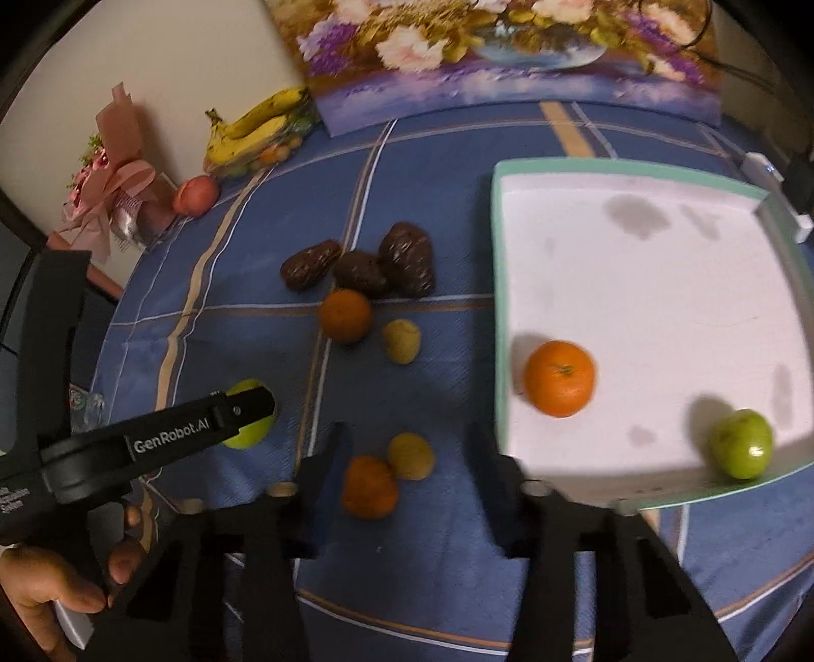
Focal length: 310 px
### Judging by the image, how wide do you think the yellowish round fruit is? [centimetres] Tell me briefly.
Probably around 2.3 cm.

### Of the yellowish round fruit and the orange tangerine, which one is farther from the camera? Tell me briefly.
Looks like the yellowish round fruit.

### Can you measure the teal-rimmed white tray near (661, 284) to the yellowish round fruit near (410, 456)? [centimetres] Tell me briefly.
Best guess: 19.4 cm.

